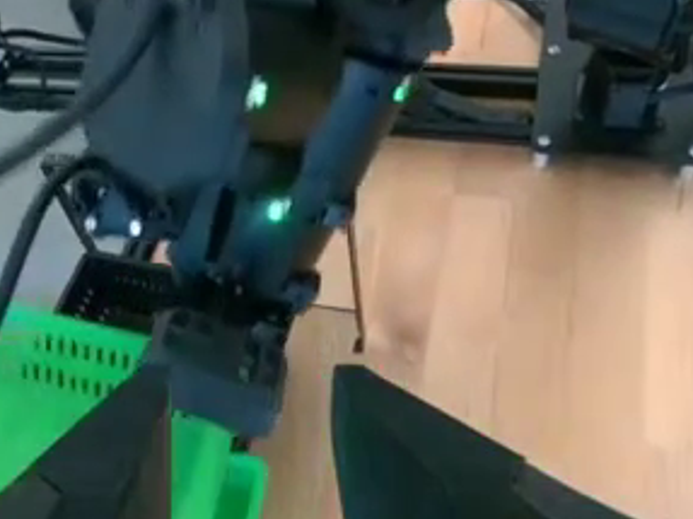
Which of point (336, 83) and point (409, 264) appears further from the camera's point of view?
point (409, 264)

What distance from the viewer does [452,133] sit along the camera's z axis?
27.27 inches

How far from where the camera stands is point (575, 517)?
0.068 meters

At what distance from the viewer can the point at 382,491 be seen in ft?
0.289

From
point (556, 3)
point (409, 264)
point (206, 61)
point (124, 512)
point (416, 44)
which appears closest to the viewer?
point (124, 512)

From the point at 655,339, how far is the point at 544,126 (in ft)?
0.623

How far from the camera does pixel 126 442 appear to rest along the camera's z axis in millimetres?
74

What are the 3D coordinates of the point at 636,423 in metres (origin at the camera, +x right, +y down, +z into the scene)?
(0.182, 0.106, 0.542)

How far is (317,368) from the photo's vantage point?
53.2cm

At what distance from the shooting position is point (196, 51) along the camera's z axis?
9.49 inches

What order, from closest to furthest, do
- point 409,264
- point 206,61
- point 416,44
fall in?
point 206,61
point 416,44
point 409,264

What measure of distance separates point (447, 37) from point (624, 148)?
0.394 m

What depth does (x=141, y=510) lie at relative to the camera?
6.9 centimetres

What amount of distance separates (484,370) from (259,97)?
36.8 cm

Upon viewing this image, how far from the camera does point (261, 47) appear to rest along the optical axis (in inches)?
9.33

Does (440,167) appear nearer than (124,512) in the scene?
No

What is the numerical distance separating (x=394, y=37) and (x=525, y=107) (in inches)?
17.98

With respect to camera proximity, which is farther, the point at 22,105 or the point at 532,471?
the point at 22,105

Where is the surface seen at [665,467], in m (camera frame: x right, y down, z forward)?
(0.192, 0.129, 0.524)

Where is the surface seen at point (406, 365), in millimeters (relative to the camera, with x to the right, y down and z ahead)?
(40, 76, 574)

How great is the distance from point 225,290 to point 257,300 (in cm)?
1.3

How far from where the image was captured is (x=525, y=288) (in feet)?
1.990

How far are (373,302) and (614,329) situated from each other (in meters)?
0.167
